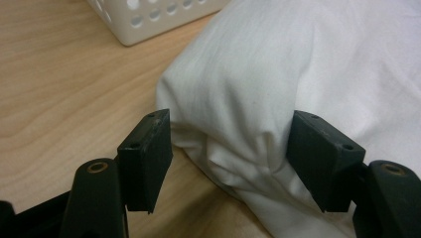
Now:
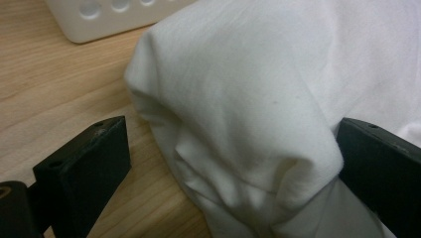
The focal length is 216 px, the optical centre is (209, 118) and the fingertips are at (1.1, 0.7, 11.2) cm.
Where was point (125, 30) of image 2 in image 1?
[160, 33]
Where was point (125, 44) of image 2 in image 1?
[159, 43]
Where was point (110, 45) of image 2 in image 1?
[150, 45]
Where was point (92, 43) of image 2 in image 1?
[138, 44]
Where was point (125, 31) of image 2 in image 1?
[160, 33]
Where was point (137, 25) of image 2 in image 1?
[166, 29]
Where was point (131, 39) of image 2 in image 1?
[163, 39]
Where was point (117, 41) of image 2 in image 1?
[153, 42]
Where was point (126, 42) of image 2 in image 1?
[161, 42]
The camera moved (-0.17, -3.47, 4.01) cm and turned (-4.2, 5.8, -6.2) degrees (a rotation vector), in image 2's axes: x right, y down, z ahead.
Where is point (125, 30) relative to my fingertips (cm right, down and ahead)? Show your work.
Same point in image 1: (160, 33)
Lens distortion: small
Without the rotation = (160, 33) rotated by (4.2, -5.8, 6.2) degrees = (145, 5)
Disparity in y = 5 - 30 = -25 px
Pixels from centre = 5 - 118 = -113 px
Depth = (focal length * move down - pixels from centre * move ahead) / disparity = (216 * (-3.47) - (-113) * 4.01) / (-25) = (-749.52 - (-453.13)) / (-25) = -296.39 / (-25) = 11.9 cm
Right of the camera = (x - centre x) * depth / focal length = (125 - 209) * 11.9 / 216 = -4.6 cm
Down from the camera = (y - centre y) * depth / focal length = (30 - 118) * 11.9 / 216 = -4.8 cm
Offset = (right, down, depth) - fingertips = (-4.6, -4.8, 11.9) - (1.1, 0.7, 11.2) = (-5.7, -5.5, 0.7) cm
Is that point where the fingertips would close? no
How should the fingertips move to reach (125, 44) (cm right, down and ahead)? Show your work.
Same point in image 1: (159, 43)
Lens distortion: small
Without the rotation = (159, 43) rotated by (4.2, -5.8, 6.2) degrees = (143, 16)
Disparity in y = 16 - 44 = -28 px
Pixels from centre = 16 - 118 = -102 px
Depth = (focal length * move down - pixels from centre * move ahead) / disparity = (216 * (-3.47) - (-102) * 4.01) / (-28) = (-749.52 - (-409.02)) / (-28) = -340.5 / (-28) = 12.2 cm
Right of the camera = (x - centre x) * depth / focal length = (125 - 209) * 12.2 / 216 = -4.7 cm
Down from the camera = (y - centre y) * depth / focal length = (44 - 118) * 12.2 / 216 = -4.2 cm
Offset = (right, down, depth) - fingertips = (-4.7, -4.2, 12.2) - (1.1, 0.7, 11.2) = (-5.8, -4.9, 1.0) cm
Is that point where the fingertips would close? no
